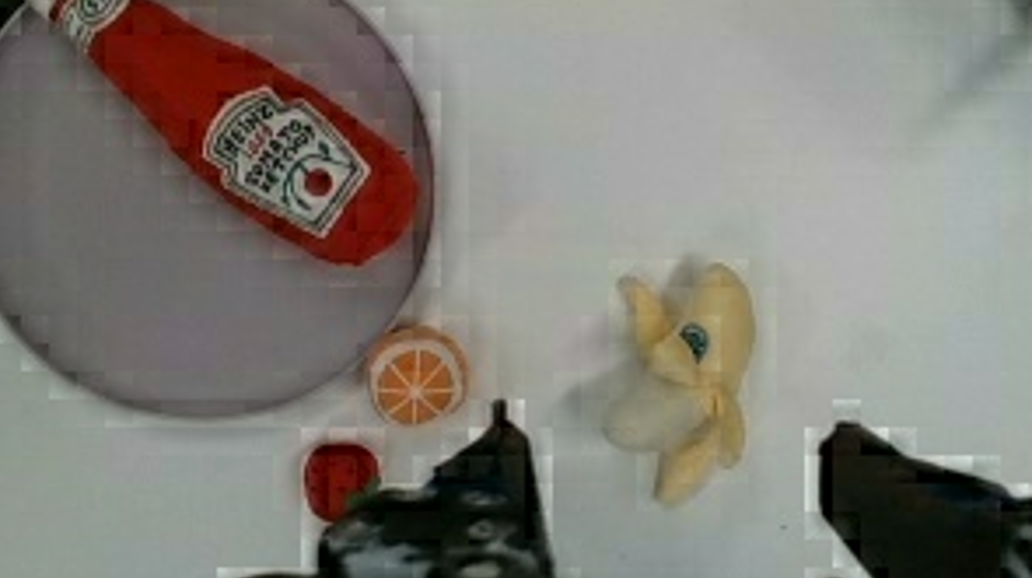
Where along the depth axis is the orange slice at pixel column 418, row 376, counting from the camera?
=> About 54.4 centimetres from the camera.
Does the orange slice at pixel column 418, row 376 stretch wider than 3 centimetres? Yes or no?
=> yes
